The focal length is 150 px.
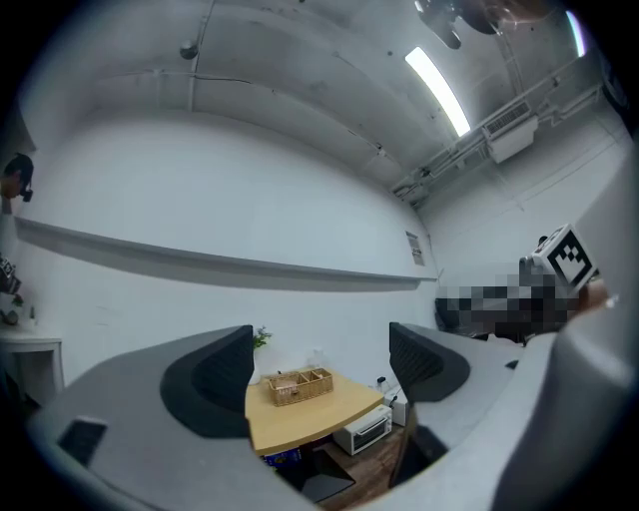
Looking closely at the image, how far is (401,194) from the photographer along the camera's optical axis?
256.7cm

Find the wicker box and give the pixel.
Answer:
[297,384]

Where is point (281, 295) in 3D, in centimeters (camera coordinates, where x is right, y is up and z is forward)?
(-29.3, -31.0, 106.3)

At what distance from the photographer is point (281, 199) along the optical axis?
1170mm

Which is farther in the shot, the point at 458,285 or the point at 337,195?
the point at 458,285

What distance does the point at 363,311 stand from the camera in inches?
55.11

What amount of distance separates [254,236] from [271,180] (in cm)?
57.1

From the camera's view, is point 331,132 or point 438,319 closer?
point 331,132

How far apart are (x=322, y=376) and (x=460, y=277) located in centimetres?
277.1

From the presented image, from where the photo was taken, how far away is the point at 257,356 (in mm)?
818

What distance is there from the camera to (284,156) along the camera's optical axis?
1392 millimetres

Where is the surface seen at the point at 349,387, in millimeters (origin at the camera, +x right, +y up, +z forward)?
(151, -705, 629)

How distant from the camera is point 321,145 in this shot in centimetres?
172.1

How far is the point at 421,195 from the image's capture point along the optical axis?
2.657 meters

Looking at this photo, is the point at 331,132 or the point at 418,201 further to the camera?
the point at 418,201

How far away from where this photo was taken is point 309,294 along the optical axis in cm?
117.9

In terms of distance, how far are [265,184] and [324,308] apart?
3.768 feet

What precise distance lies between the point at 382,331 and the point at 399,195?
2.432 meters
